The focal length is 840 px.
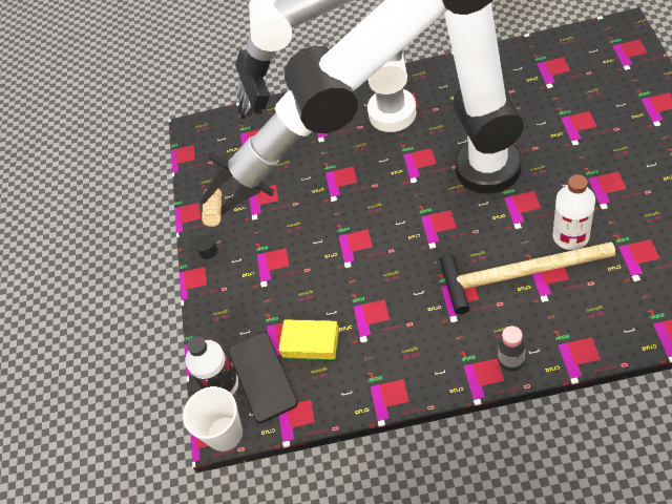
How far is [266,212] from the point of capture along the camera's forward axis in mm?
1645

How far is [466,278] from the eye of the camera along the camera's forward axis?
4.795ft

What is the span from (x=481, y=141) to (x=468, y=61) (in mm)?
174

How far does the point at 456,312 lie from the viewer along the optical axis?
4.738ft

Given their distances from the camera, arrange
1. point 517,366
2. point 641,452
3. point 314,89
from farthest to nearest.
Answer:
1. point 641,452
2. point 517,366
3. point 314,89

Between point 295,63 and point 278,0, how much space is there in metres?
0.23

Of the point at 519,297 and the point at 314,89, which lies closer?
the point at 314,89

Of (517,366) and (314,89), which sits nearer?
(314,89)

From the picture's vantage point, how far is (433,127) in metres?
1.70

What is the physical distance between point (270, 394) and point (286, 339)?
0.10 metres

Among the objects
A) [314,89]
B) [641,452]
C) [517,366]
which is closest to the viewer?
[314,89]

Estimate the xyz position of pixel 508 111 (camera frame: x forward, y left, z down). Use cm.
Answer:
(143.7, -29.3, -23.8)

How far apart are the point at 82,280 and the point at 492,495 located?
137.6 cm

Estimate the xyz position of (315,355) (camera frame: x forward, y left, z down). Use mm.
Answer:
(1430, 35, 175)

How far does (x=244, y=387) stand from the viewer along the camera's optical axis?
4.693 feet

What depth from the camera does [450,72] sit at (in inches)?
69.94

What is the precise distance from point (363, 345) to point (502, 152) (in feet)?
1.43

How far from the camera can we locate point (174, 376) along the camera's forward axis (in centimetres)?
235.0

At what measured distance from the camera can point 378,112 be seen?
169.8 centimetres

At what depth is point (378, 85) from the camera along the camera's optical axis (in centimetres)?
160.7

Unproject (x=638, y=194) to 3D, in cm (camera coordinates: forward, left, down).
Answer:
(153.3, -54.8, -10.4)

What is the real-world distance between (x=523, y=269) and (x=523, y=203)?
0.530 feet
